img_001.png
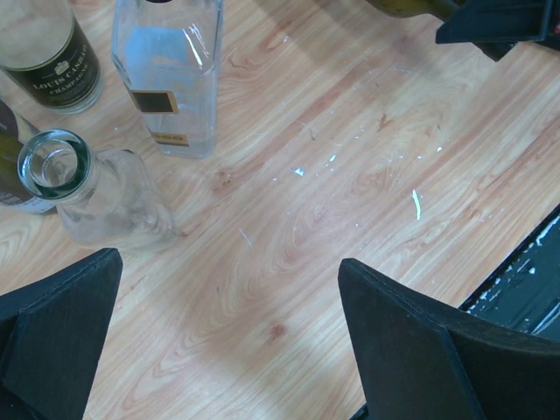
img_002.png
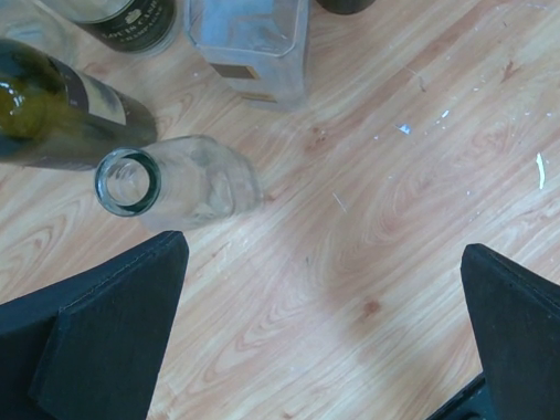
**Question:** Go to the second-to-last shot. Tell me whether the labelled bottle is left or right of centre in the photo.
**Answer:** Left

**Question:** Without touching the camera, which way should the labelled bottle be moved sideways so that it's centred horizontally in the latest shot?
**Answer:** Right

